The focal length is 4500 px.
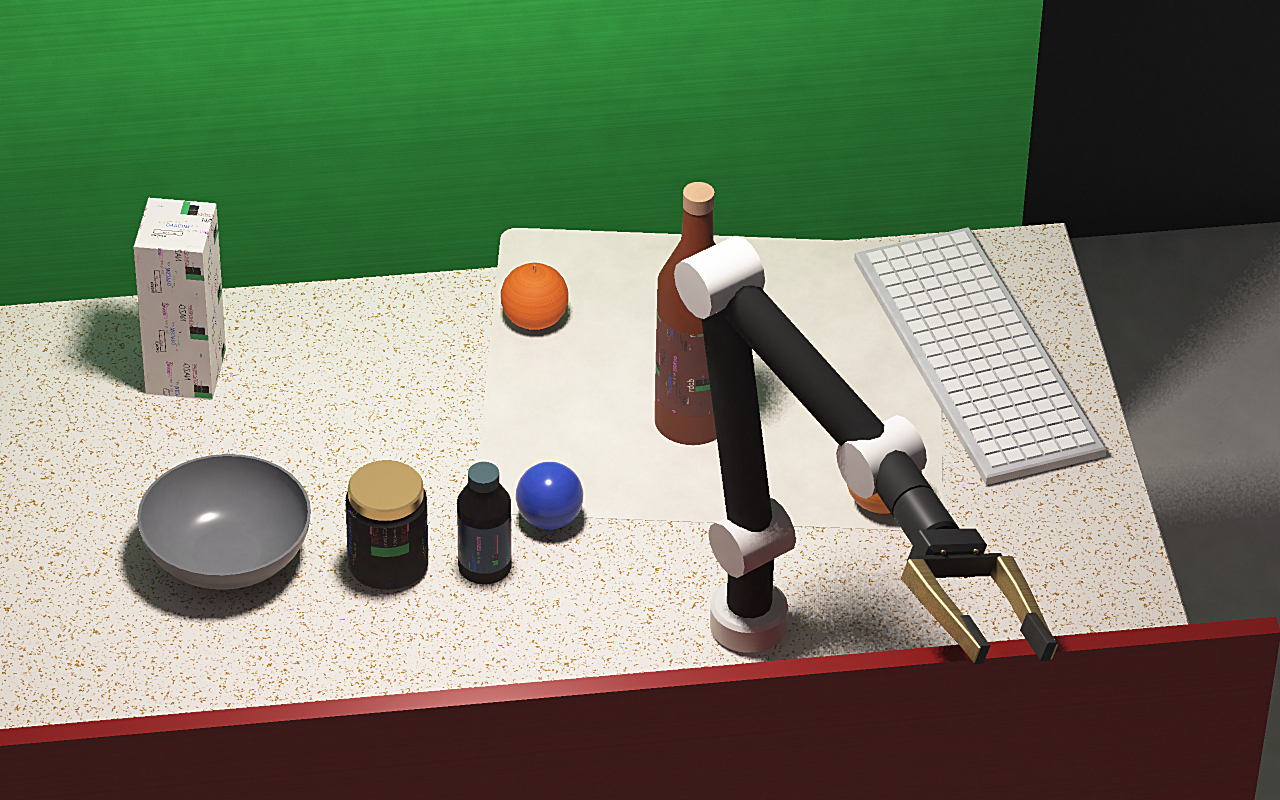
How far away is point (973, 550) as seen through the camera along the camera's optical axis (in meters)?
4.008

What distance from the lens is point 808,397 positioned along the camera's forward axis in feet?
13.426

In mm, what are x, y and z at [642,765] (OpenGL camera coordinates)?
(2, -328, -4036)

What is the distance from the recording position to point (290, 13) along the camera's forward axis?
4.719 m

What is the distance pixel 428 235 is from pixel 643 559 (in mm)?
693

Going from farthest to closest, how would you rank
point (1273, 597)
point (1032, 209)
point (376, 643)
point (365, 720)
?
1. point (1032, 209)
2. point (1273, 597)
3. point (376, 643)
4. point (365, 720)

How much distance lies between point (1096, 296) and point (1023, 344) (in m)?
1.137

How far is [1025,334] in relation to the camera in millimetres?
4621

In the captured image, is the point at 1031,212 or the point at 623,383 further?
the point at 1031,212

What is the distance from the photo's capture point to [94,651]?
429.5 cm

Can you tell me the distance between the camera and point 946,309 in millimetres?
4644

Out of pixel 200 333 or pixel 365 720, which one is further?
pixel 200 333

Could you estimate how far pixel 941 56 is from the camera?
4878 mm

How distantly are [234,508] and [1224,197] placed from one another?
71.75 inches

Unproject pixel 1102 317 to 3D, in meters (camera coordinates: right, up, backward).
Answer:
(0.585, 0.104, -5.696)

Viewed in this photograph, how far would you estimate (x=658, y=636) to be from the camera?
4.320m

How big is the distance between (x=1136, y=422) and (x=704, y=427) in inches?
46.79

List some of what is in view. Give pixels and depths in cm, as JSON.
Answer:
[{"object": "box", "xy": [180, 298], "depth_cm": 446.4}, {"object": "bottle", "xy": [484, 526], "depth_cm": 431.4}]
